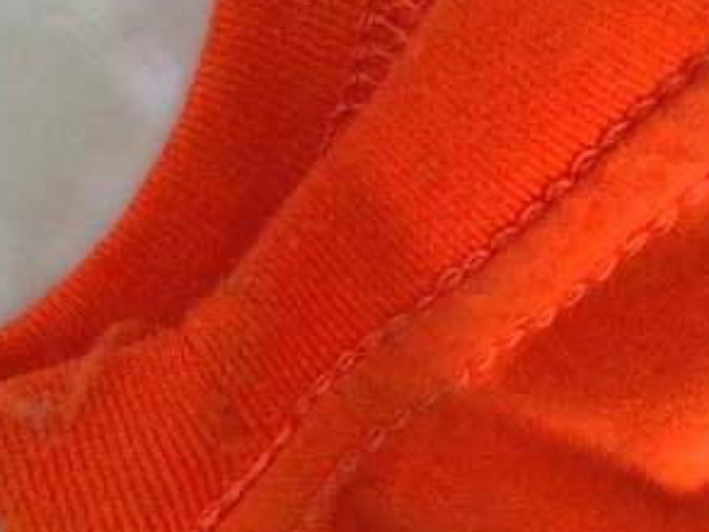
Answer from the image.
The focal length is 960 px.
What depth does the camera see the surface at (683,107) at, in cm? Approximately 7.0 cm
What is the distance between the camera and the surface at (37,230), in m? Approximately 0.090 m
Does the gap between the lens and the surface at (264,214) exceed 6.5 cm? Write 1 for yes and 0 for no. 1
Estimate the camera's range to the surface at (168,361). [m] Approximately 0.087 m
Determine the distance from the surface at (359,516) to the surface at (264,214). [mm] Approximately 31 mm
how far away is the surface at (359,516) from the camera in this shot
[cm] Approximately 9.1 cm
